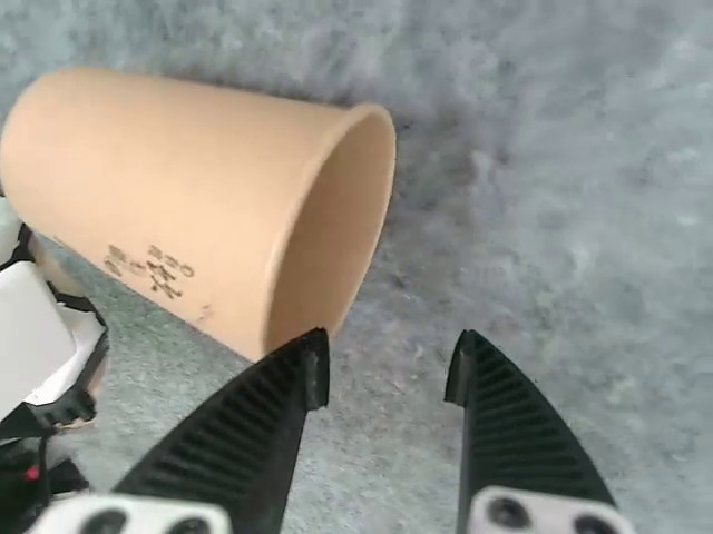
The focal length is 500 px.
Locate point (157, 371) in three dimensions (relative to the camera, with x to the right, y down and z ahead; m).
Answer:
(-0.092, 0.045, 0.221)

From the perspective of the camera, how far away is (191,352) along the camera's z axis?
0.698 feet

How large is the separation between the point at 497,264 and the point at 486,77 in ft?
0.191

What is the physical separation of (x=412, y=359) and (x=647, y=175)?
0.099 metres

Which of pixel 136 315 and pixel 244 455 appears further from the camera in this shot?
pixel 136 315

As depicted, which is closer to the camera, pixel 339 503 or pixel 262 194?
pixel 262 194

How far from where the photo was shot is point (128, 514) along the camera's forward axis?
2.80 inches

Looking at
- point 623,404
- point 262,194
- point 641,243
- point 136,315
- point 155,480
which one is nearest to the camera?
point 155,480

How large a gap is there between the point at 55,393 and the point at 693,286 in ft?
0.823

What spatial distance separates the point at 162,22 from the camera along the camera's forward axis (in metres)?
0.150

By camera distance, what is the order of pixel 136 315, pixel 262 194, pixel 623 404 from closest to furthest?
1. pixel 262 194
2. pixel 623 404
3. pixel 136 315

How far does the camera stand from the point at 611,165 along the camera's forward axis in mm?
143

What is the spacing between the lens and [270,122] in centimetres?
11.0

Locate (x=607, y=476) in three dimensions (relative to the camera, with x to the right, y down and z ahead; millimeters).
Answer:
(94, 82, 198)

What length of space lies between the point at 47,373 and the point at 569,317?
0.621 feet

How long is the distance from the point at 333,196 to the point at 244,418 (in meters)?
0.078

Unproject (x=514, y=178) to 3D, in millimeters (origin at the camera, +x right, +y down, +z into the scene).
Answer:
(44, -27, 151)

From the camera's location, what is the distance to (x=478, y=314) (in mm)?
175

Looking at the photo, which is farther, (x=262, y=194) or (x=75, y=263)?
(x=75, y=263)

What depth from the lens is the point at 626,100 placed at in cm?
13.5

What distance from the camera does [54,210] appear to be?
0.132m

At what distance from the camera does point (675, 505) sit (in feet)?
0.647

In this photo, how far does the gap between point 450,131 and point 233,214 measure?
0.074 m
